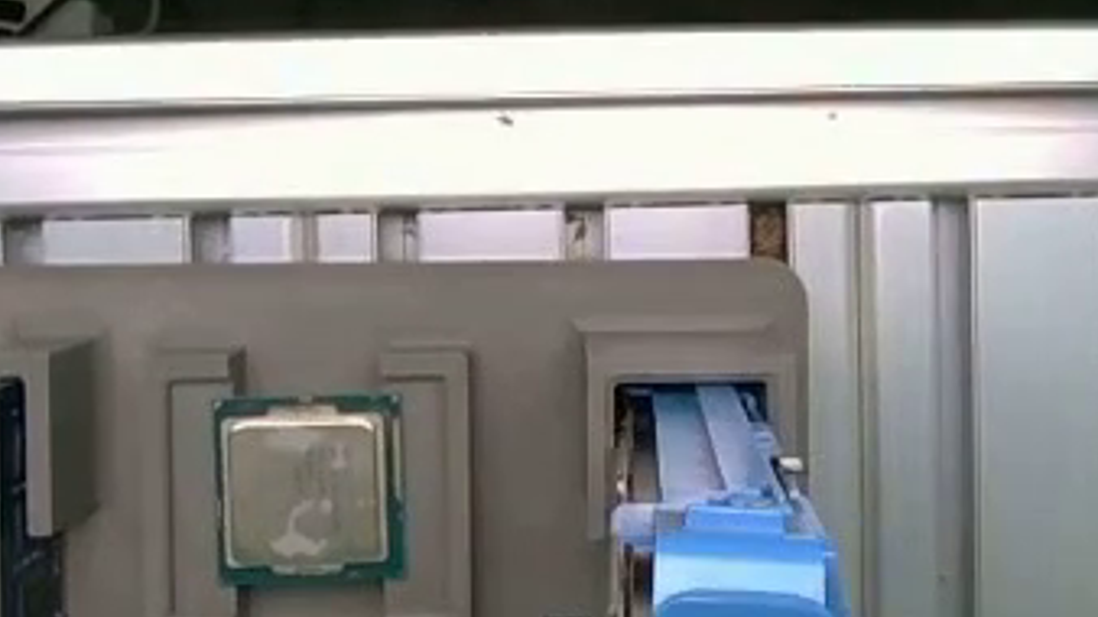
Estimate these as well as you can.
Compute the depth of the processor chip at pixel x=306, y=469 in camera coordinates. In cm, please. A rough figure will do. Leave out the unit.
25
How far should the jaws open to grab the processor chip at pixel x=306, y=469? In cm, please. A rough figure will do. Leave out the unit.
4
